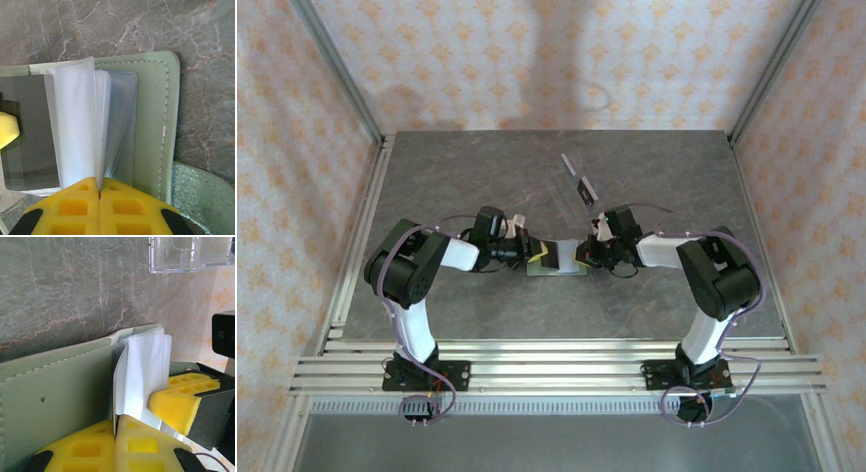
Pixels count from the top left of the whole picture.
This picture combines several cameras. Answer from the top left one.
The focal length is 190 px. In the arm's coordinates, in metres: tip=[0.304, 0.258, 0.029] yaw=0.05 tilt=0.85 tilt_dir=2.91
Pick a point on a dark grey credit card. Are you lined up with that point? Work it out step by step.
Dark grey credit card: pixel (26, 127)
Going straight down, the gripper lands at: (118, 179)
Gap right in the picture ≈ -0.067 m
Gap up in the picture ≈ 0.017 m
Picture right, in the arm's axes = (cos(yaw), sin(yaw)) = (cos(0.05), sin(0.05)) = (0.999, 0.050)
Picture up, in the arm's axes = (-sin(yaw), cos(yaw)) = (-0.050, 0.999)
Move = gap right × picture right + gap up × picture up = -0.067 × (0.999, 0.050) + 0.017 × (-0.050, 0.999) = (-0.068, 0.014) m
Target = tip + move = (0.304, 0.258) + (-0.068, 0.014) = (0.236, 0.272) m
Length of the move = √((-0.068)² + 0.014²) = 0.069 m
Lined up (within 0.02 m)? 0.069 ≥ 0.02, so no
